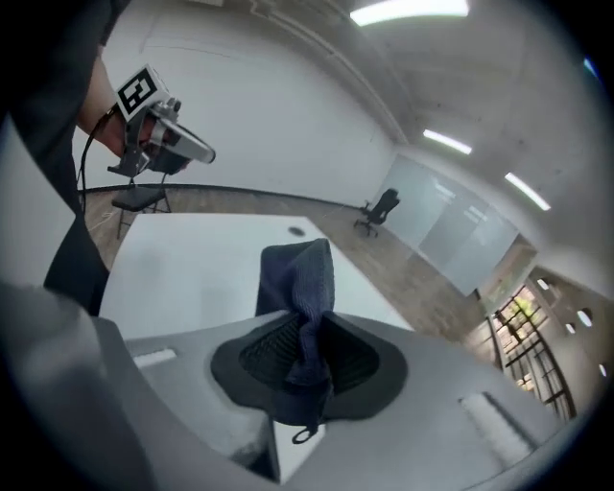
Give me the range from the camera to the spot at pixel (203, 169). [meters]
1.81 m
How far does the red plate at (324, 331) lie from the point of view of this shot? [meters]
I can't find the red plate in this picture.
